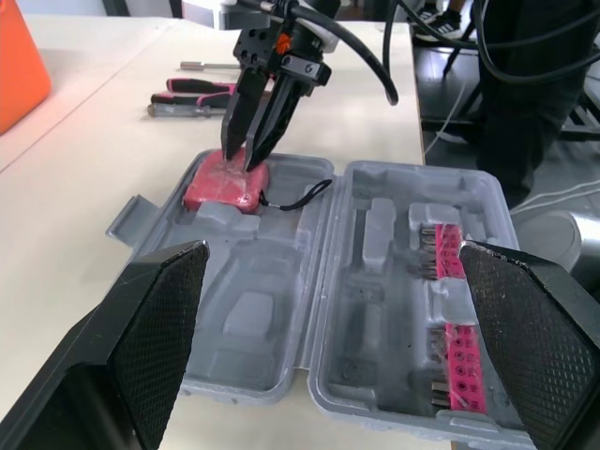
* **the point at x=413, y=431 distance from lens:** 6.5 inches
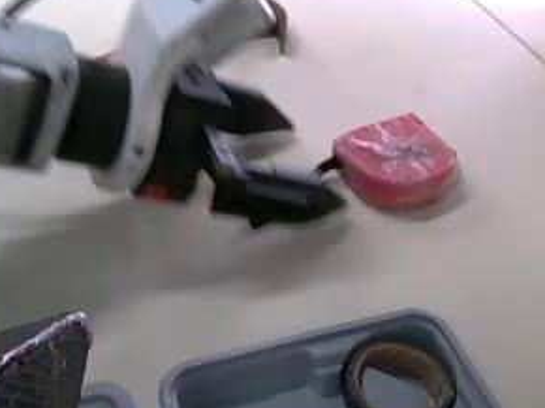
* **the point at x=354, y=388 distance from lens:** 10.9 inches
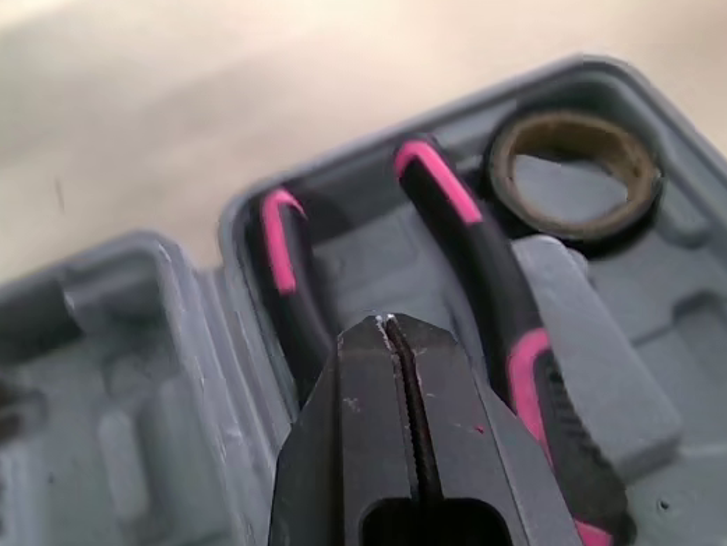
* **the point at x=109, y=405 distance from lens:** 5.3 inches
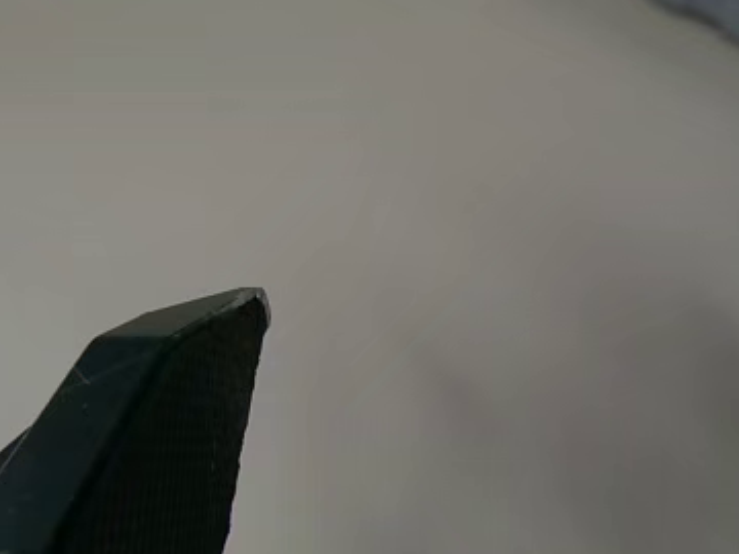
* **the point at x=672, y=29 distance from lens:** 8.7 inches
